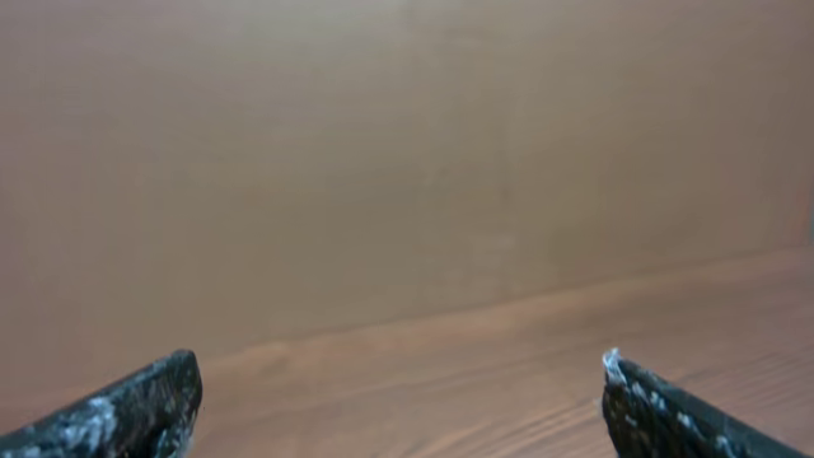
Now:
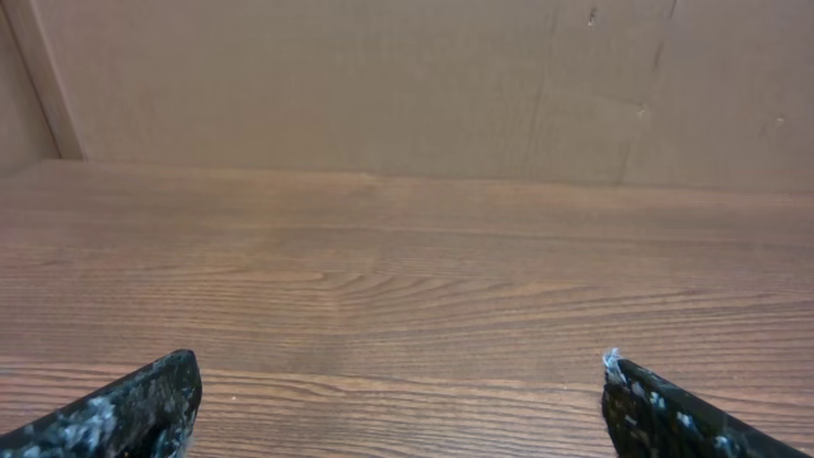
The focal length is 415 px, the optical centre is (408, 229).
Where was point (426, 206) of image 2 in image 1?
[340, 368]
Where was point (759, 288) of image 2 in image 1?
hidden
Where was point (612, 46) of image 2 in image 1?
[469, 194]
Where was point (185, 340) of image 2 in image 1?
out of view
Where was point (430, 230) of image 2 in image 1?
[346, 396]
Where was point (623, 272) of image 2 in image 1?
[523, 398]
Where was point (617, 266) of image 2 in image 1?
[517, 392]
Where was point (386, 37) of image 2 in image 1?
[275, 220]
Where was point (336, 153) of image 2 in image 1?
[245, 329]
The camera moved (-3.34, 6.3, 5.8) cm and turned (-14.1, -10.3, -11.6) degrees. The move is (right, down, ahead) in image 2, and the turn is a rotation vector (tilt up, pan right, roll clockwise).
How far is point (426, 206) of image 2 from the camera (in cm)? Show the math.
Match in image 1: (340, 368)
Lens distortion: small
Corrected for the turn = (340, 368) rotated by (14.1, 10.3, 11.6) degrees = (402, 252)
Parallax in y = 252 - 206 = 46 px
Pixels from centre = 252 - 229 = 23 px
Depth = (focal length · move down - pixels from centre · move ahead) / parallax = (415 · 6.3 - 23 · 5.8) / 46 = (2614.5 - 133.4) / 46 = 2481.1 / 46 = 53.9 cm
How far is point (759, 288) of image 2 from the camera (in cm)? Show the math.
Match in image 1: hidden, so can't triangulate
Depth by eye ≈ 41.1 cm
